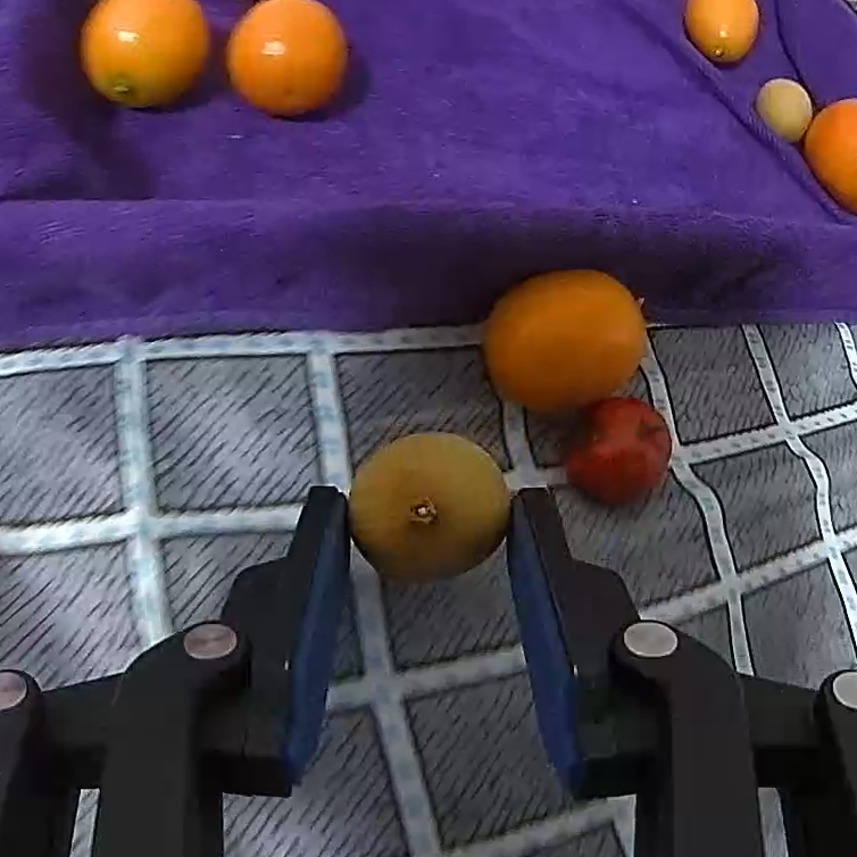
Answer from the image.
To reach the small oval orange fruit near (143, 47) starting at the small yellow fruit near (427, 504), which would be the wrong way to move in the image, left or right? right
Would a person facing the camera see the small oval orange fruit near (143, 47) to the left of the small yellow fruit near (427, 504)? no
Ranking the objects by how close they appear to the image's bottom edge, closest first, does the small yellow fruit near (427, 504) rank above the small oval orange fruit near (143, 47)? yes
